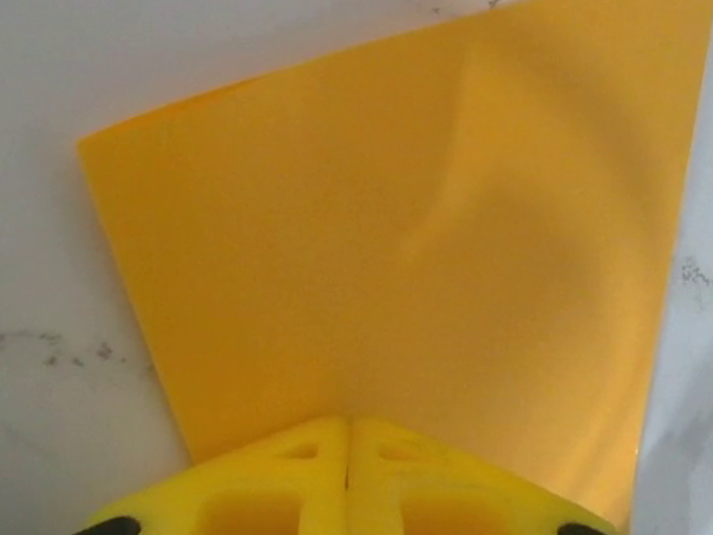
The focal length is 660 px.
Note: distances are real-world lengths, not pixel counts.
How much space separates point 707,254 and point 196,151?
150 mm

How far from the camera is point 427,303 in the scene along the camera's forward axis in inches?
3.81

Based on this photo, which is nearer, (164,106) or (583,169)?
(164,106)

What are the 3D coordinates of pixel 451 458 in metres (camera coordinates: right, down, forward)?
(0.011, 0.022, 0.077)

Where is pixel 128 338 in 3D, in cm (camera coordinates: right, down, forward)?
(-2.4, 0.8, 6.9)

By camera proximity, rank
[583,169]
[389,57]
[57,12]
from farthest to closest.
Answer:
[583,169] → [389,57] → [57,12]

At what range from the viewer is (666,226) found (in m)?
0.140

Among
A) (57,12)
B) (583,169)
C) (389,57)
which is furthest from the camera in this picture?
(583,169)

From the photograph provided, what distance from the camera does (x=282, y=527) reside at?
7.3cm

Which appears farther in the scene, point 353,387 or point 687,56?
point 687,56

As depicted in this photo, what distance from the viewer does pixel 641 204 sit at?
0.131 meters

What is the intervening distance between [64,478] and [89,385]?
0.034ft

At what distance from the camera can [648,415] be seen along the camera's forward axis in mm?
169

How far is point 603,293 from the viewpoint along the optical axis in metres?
0.130

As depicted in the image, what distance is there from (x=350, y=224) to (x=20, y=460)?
0.045 meters

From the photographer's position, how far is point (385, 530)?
0.207 feet

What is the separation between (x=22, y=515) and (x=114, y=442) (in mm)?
11

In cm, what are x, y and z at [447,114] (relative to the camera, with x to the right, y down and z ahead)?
(1.2, -2.1, 8.9)

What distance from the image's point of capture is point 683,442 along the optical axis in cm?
19.3

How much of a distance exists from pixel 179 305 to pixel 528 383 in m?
0.074

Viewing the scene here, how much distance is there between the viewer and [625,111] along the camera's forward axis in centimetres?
11.8

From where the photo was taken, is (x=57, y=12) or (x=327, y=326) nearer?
(x=57, y=12)
